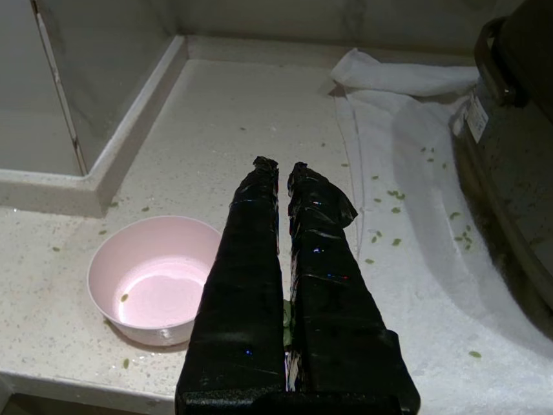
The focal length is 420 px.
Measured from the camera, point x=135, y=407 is 31.0 centimeters away.
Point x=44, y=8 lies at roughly 31.2 centimeters from the camera.
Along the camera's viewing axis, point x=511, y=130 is 38.1 centimeters out.
